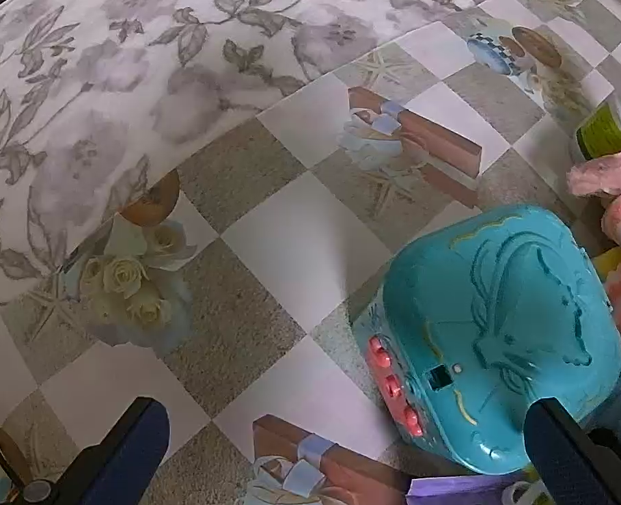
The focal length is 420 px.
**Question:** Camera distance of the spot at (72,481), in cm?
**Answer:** 6.6 centimetres.

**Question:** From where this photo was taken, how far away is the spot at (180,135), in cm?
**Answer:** 23.1 centimetres.

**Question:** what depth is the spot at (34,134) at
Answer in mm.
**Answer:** 226 millimetres.

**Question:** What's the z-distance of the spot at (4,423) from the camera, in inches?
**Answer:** 6.4 inches.

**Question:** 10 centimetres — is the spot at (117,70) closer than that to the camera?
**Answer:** Nope.

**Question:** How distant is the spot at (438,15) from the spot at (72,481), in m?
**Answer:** 0.373 metres.

